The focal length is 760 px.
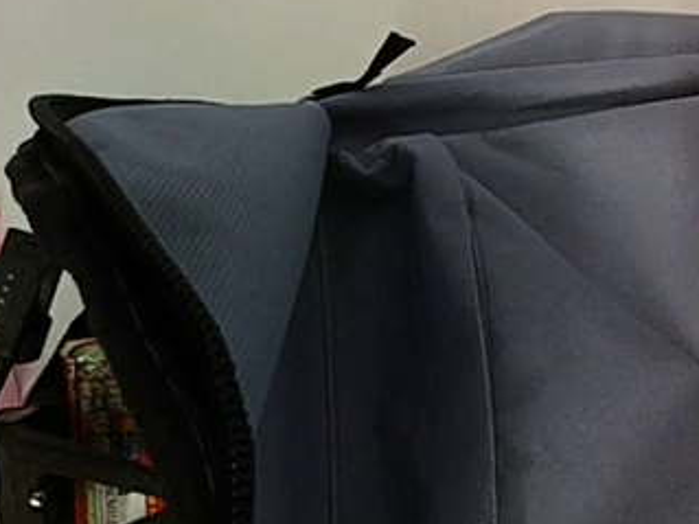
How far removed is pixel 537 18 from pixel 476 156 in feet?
0.291

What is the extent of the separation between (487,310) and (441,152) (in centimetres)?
7.7

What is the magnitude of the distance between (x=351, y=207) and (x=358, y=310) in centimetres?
5.1

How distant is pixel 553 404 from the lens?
0.293 meters

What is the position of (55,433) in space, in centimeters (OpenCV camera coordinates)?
(-10.6, 6.4, 25.6)

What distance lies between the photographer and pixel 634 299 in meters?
0.293

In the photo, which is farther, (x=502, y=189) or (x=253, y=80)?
(x=253, y=80)

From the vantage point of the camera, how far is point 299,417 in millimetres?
335

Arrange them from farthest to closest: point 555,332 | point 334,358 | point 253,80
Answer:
1. point 253,80
2. point 334,358
3. point 555,332

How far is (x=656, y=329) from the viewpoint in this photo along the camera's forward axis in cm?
28.5

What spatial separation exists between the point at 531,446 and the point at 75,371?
0.178 m

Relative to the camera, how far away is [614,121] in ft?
1.031

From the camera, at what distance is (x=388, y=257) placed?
34.3 centimetres

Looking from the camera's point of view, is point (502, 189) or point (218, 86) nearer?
point (502, 189)

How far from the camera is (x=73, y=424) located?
0.263 m

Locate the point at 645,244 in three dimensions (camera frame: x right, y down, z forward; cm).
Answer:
(12.2, -0.6, 29.5)

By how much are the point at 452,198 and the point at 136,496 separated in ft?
0.596

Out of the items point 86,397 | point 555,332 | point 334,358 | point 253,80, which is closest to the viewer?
point 86,397

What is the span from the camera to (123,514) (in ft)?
0.872

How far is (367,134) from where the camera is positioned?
36.9 cm

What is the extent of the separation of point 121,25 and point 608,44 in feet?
1.255

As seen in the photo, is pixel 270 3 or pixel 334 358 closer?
pixel 334 358

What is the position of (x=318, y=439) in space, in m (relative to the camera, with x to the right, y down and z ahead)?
(-0.013, 0.079, 0.331)
